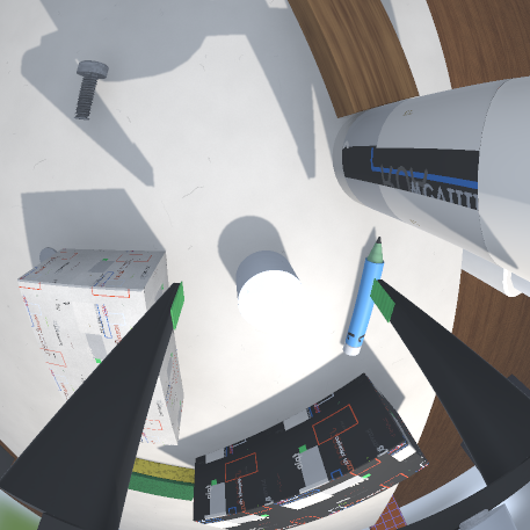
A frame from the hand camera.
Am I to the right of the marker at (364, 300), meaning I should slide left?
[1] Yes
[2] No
[2] No

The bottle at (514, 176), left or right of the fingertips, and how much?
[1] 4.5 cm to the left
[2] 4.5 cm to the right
[2] 4.5 cm to the right

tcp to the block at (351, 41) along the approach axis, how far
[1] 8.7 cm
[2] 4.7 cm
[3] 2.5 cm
[2] 4.7 cm

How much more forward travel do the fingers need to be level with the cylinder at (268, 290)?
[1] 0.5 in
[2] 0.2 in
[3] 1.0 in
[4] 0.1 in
[3] 1.0 in

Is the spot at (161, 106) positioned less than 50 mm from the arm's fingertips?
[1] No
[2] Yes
[1] No

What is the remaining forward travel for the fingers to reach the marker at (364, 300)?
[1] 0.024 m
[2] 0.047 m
[2] 0.047 m

